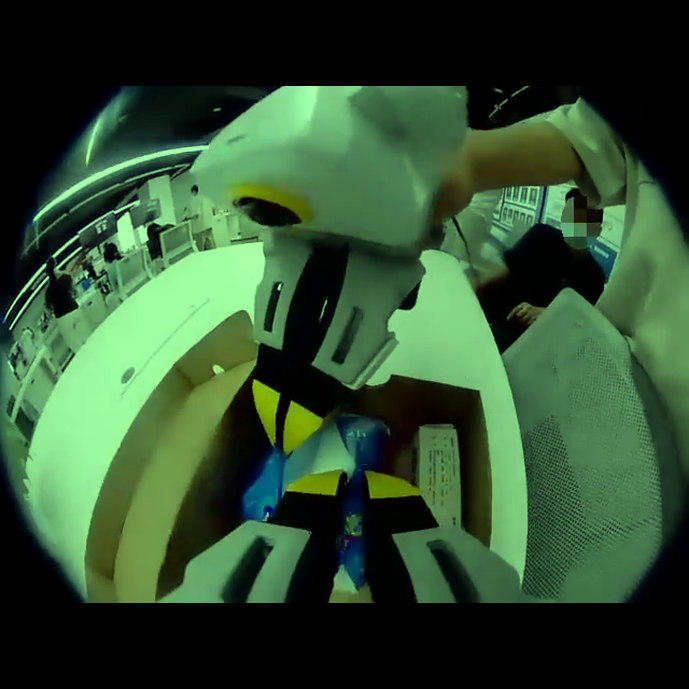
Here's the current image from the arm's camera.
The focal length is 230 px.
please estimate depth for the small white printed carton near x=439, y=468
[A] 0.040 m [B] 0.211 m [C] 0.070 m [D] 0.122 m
[D]
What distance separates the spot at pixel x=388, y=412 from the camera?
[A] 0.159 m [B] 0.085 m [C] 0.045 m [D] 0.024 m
[A]
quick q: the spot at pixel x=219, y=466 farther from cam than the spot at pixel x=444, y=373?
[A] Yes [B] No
[B]
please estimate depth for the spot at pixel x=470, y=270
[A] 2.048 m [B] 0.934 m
[B]
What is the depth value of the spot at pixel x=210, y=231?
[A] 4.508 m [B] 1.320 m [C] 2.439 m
[C]
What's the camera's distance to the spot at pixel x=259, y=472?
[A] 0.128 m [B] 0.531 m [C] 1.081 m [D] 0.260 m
[A]
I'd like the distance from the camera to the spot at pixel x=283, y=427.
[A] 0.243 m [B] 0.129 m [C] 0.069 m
[B]
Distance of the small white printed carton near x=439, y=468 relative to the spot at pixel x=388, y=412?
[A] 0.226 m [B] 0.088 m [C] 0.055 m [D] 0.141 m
[C]
